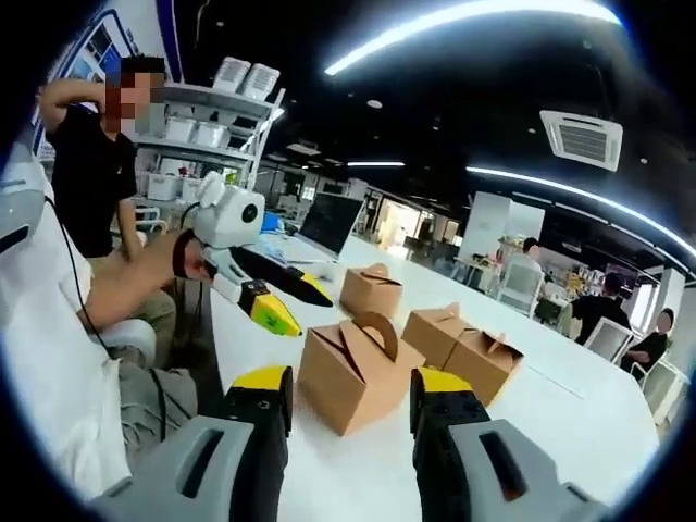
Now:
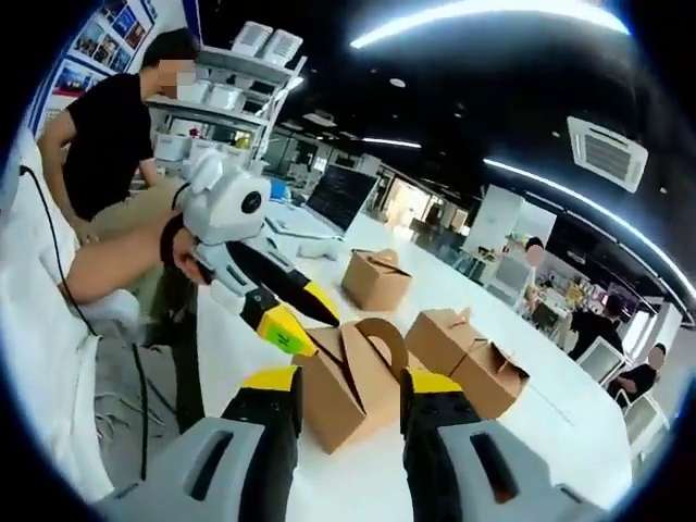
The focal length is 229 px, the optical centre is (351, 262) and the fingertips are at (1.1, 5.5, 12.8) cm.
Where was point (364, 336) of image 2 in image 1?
[360, 328]
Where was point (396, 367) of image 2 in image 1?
[388, 348]
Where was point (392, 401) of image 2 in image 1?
[387, 375]
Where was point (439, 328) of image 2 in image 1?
[430, 323]
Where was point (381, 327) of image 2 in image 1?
[372, 318]
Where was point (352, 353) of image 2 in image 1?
[352, 343]
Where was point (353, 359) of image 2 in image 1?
[353, 346]
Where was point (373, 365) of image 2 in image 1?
[369, 349]
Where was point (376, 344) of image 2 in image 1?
[370, 332]
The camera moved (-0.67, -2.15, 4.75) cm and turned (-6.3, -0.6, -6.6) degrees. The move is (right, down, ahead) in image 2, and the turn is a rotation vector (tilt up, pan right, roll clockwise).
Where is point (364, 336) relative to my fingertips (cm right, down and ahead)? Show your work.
In image 1: (360, 328)
Lens distortion: small
Without the rotation = (360, 328) rotated by (6.3, 0.6, 6.6) degrees = (356, 302)
Shift in y = 302 - 336 = -34 px
Pixels from centre = 302 - 262 = 40 px
Depth = (focal length * move down - pixels from centre * move ahead) / shift = (229 * (-2.15) - 40 * 4.75) / (-34) = (-492.35 - 190) / (-34) = -682.35 / (-34) = 20.1 cm
Right of the camera ≈ 1.2 cm
Down from the camera ≈ 6.7 cm
Offset = (right, down, depth) - fingertips = (1.2, 6.7, 20.1) - (1.1, 5.5, 12.8) = (0.1, 1.2, 7.3) cm
Between the fingers? no
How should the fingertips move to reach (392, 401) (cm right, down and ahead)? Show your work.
In image 1: (387, 375)
Lens distortion: too large to triangulate
Depth ≈ 14.7 cm
Right of the camera ≈ 3.0 cm
Down from the camera ≈ 10.5 cm
Offset = (right, down, depth) - fingertips = (3.0, 10.5, 14.7) - (1.1, 5.5, 12.8) = (1.9, 5.0, 1.9) cm
Between the fingers? no
